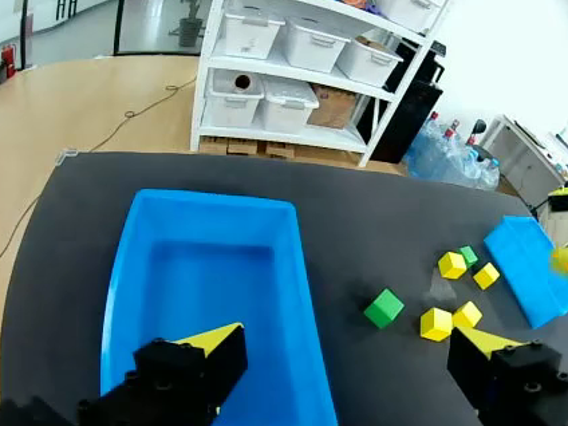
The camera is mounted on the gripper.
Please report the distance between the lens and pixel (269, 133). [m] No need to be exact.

Roughly 1.6 meters

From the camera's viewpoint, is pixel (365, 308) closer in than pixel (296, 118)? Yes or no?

Yes

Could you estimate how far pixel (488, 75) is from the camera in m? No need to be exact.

Roughly 1.7 meters

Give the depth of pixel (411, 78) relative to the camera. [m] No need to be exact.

Roughly 1.4 meters

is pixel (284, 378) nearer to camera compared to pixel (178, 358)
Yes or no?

No

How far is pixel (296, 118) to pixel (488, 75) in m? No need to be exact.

Roughly 1.7 meters

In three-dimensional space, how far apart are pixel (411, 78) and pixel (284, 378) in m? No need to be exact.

Roughly 1.6 meters

